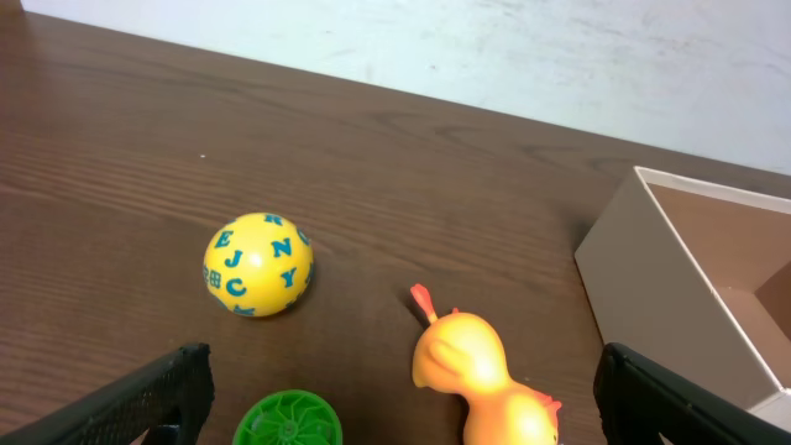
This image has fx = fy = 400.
To head to the yellow ball, should the green round toy move down or up in the image?
Answer: Up
With the gripper not moving, is it right or left that the green round toy must go in the image to align with it?
Answer: Right
Which direction should the gripper move sideways to line up with the yellow ball?
Answer: Left
